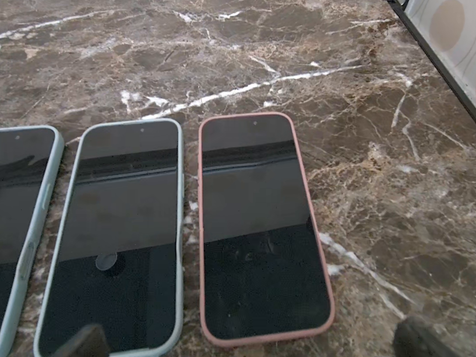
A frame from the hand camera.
remaining stroke from fingertips to the pink-cased phone at pixel x=265, y=228 (centimeters): 8.8
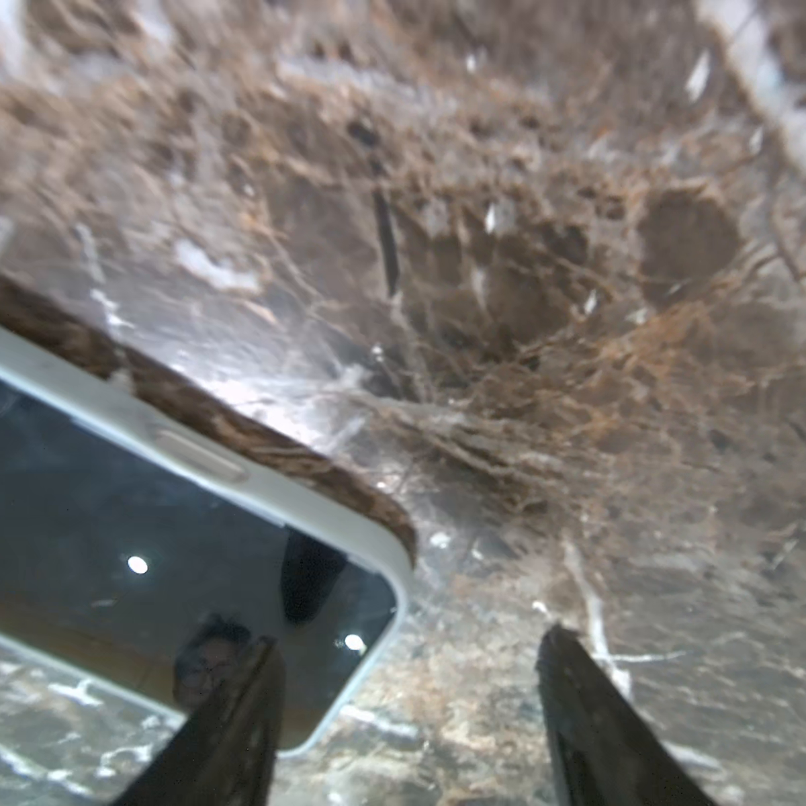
remaining stroke from fingertips to the pale phone case at pixel x=62, y=391 (centimeters): 1.5
